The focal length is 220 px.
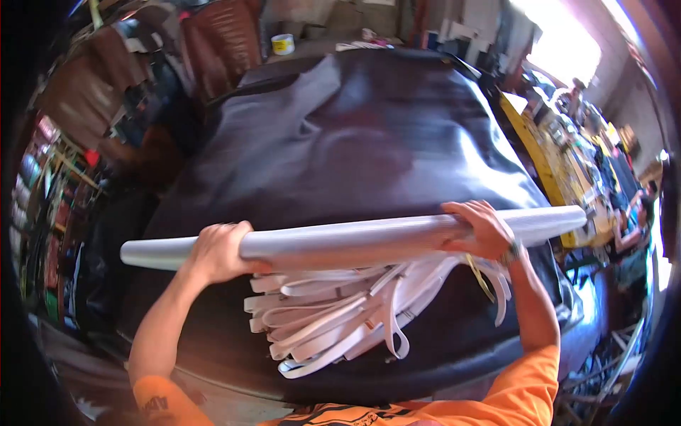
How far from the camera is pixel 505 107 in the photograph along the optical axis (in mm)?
1116

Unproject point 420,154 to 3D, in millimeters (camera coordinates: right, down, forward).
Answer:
(194, -141, 519)

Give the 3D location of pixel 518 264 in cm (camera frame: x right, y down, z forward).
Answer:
(28.5, 8.8, 26.4)

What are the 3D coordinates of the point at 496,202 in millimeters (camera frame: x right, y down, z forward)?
(338, -16, 401)

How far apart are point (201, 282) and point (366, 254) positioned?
279 mm

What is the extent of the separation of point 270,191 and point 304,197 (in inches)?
3.34

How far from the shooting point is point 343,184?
44.1cm

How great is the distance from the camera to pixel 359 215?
0.374 m

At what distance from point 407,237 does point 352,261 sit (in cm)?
10.1

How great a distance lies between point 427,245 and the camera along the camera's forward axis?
1.149 ft

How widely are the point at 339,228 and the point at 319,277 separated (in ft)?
0.331

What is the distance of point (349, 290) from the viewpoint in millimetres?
393

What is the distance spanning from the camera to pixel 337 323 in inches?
14.25

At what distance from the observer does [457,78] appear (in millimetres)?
742

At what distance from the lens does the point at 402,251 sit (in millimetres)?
357

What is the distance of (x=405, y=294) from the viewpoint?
0.392 meters

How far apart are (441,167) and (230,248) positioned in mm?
478
